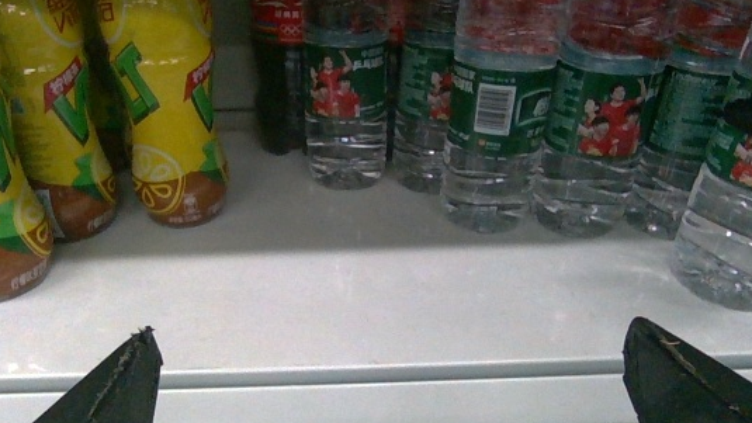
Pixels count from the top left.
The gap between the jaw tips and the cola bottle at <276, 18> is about 38.8 centimeters.
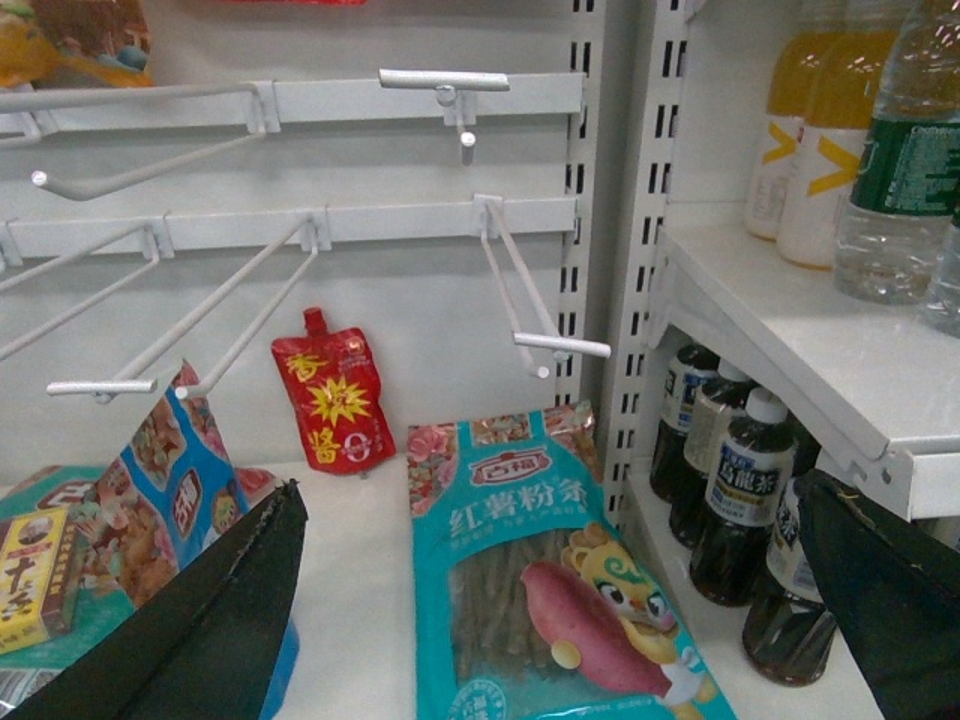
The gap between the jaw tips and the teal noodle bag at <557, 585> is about 36.6 centimeters.
